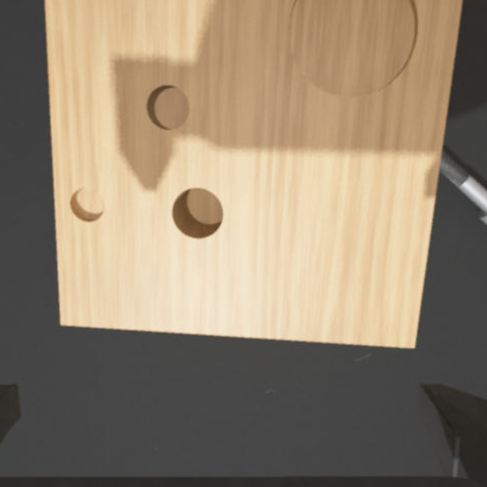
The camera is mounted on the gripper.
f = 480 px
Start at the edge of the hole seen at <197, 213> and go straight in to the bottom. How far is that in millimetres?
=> 30 mm
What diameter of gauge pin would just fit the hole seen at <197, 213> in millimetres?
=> 20 mm
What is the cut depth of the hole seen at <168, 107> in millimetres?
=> 11 mm
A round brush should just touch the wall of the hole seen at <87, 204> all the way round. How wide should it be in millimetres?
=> 14 mm
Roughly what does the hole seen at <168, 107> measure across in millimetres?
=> 16 mm
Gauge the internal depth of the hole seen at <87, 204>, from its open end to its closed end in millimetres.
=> 6 mm
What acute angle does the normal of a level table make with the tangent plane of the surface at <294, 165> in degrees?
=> 90°
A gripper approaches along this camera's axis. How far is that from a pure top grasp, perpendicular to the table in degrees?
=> 14°
